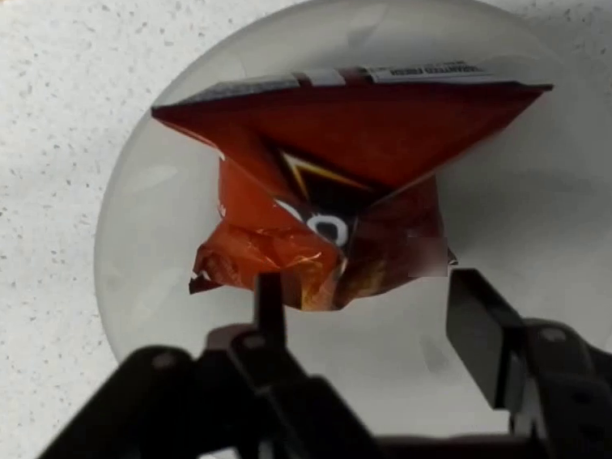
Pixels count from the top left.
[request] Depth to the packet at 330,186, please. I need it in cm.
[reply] Roughly 15.4cm.
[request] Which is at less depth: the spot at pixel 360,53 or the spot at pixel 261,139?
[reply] The spot at pixel 261,139 is closer to the camera.
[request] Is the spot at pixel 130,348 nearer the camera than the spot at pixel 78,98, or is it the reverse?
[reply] The spot at pixel 130,348 is in front.
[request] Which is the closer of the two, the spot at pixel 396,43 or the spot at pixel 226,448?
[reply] The spot at pixel 226,448 is nearer.
